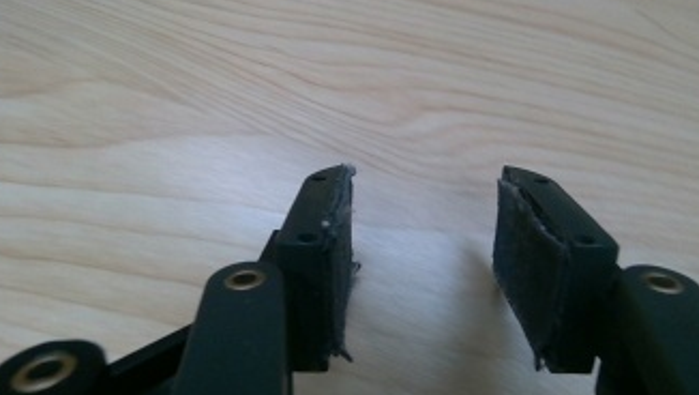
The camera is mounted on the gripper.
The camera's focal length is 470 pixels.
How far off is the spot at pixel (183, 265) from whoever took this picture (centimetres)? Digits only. 11.3
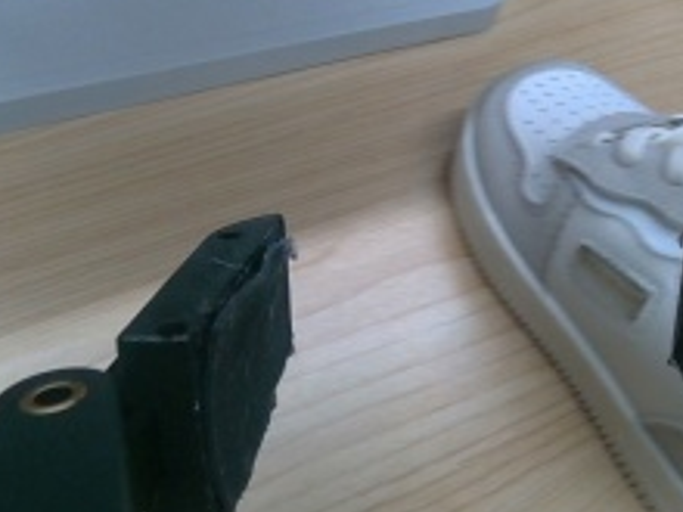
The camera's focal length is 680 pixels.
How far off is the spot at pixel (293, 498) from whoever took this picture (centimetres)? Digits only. 16.9
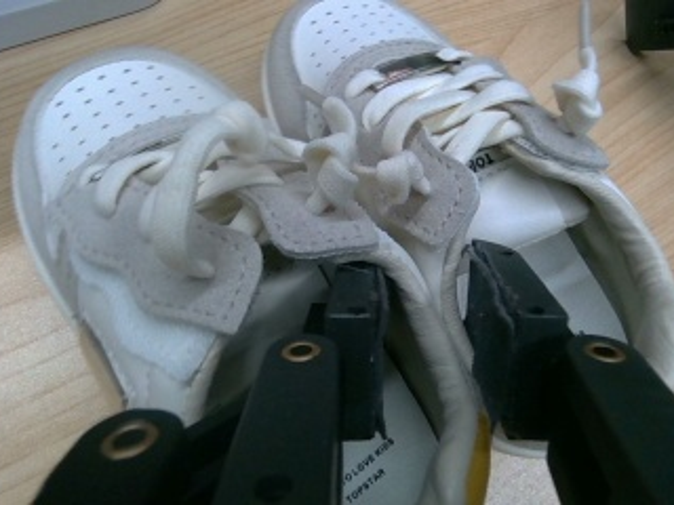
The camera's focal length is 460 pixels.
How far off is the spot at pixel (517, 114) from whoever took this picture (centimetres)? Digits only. 9.1
